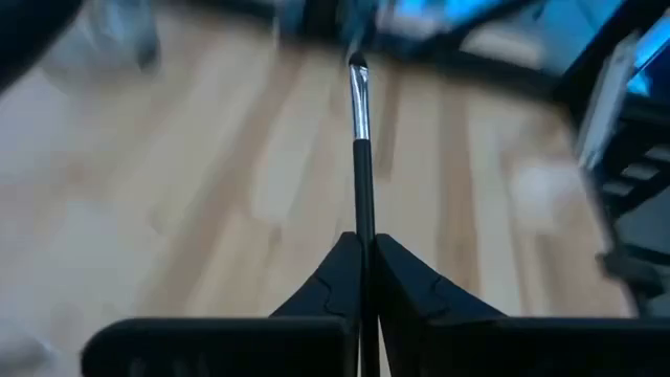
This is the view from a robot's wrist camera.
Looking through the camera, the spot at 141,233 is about 26 centimetres away.
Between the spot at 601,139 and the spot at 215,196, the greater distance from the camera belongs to the spot at 601,139.
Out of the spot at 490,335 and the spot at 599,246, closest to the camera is the spot at 490,335.
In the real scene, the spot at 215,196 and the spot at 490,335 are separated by 28 centimetres, point to point.
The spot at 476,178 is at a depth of 35 centimetres.
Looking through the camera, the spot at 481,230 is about 31 centimetres away.
